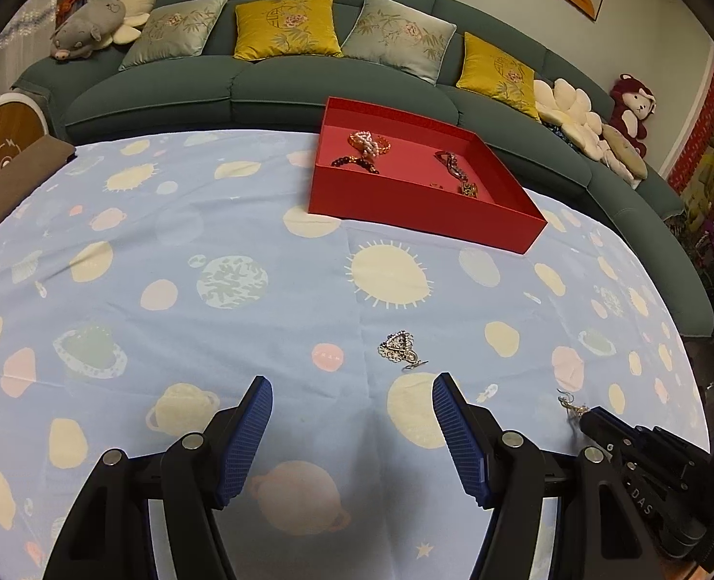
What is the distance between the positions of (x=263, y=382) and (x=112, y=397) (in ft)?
0.366

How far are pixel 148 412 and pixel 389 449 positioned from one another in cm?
13.8

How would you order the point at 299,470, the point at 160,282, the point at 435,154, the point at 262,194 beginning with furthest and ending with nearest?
1. the point at 435,154
2. the point at 262,194
3. the point at 160,282
4. the point at 299,470

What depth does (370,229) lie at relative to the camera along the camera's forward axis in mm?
261

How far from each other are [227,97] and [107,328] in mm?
833

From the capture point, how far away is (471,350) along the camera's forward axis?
0.666 feet

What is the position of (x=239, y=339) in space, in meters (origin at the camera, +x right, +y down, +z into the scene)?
(-0.072, 0.030, 0.171)

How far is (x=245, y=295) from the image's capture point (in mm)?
192

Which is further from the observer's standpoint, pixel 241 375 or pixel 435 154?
pixel 435 154

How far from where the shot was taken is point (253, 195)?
0.857ft

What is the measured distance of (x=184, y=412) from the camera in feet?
0.443

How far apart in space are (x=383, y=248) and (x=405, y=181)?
0.059m

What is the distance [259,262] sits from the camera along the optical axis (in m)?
0.213

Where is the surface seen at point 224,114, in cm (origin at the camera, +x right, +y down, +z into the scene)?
(-39.4, -53.7, 73.1)

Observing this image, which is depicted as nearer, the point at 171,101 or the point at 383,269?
the point at 383,269

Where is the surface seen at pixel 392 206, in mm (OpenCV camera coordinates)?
(31, -73, 255)

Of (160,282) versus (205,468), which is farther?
(160,282)

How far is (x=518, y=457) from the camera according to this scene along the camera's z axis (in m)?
0.065

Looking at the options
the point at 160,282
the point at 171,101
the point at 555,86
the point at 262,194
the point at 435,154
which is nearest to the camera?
the point at 160,282

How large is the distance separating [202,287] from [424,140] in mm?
394

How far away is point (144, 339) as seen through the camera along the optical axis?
0.154m

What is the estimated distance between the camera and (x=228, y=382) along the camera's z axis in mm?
153

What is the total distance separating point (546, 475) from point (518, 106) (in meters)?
1.435
